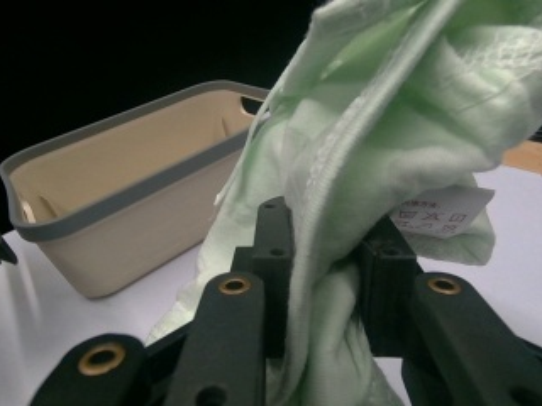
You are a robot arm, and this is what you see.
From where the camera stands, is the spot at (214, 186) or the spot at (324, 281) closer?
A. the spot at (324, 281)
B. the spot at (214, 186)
A
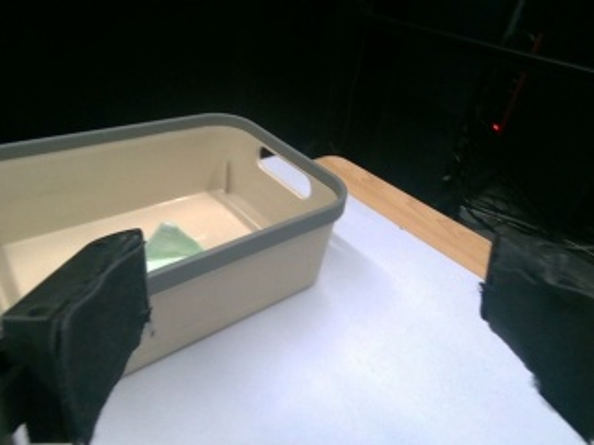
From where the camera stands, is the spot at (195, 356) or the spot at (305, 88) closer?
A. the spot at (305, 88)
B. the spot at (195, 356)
B
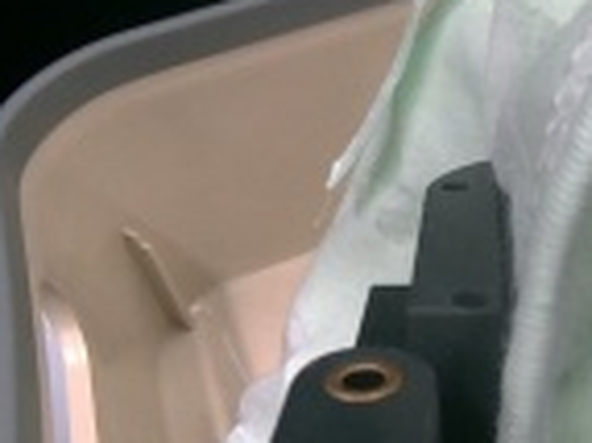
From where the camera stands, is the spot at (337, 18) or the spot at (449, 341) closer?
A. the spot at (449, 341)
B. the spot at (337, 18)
A
